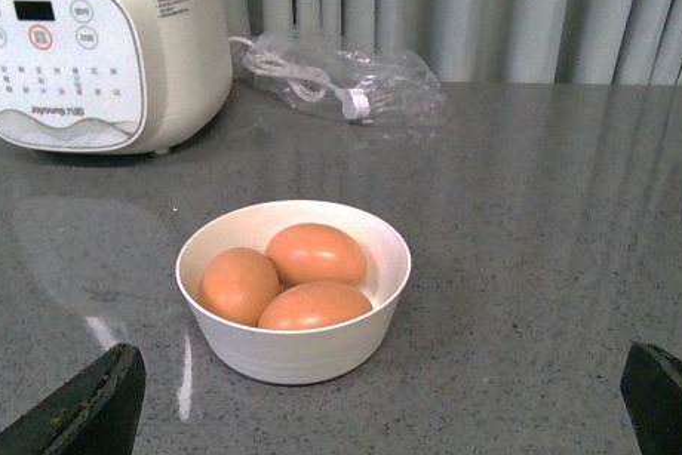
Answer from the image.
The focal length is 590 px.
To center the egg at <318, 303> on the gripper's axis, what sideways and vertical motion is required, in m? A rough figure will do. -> Move 0.01 meters left and 0.10 meters down.
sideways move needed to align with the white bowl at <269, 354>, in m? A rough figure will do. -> I'd say 0.03 meters left.
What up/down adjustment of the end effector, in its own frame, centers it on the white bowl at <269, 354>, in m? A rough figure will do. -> Go 0.11 meters down.
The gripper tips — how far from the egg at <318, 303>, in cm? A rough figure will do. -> 18 centimeters from the fingertips.
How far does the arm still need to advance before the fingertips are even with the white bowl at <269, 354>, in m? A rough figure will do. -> I'd say 0.12 meters.
